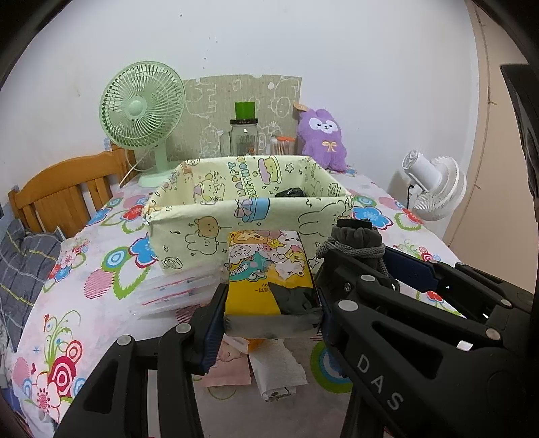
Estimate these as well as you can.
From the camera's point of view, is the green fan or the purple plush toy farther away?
The purple plush toy.
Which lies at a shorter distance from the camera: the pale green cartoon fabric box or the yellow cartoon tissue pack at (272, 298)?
The yellow cartoon tissue pack.
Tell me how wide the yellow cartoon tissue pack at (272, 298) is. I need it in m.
Approx. 0.043 m.
